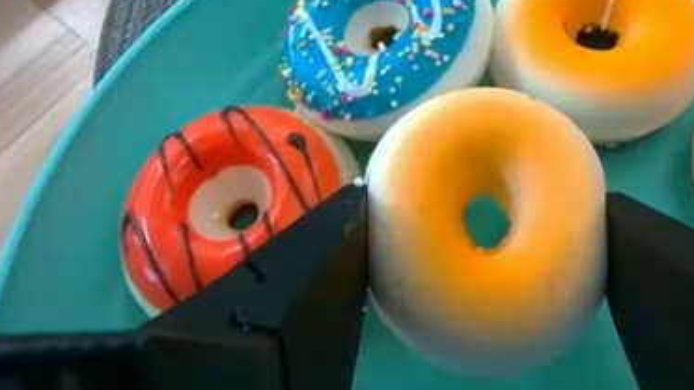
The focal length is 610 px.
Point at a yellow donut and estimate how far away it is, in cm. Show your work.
Pixel: (487, 308)
Edges: (482, 88), (490, 371)
Span in the image = √((490 - 482)² + (371 - 88)²) = 283 px
Physical span ≈ 4.7 cm
Depth = focal length · physical span / span in the image = 610 · 4.7 / 283 = 10.1 cm
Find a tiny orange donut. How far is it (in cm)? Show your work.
Pixel: (250, 167)
Edges: (122, 258), (307, 122)
Span in the image = √((307 - 122)² + (258 - 122)²) = 230 px
Physical span ≈ 4.3 cm
Depth = focal length · physical span / span in the image = 610 · 4.3 / 230 = 11.4 cm
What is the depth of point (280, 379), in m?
0.06
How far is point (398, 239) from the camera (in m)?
0.10
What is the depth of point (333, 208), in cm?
9.4
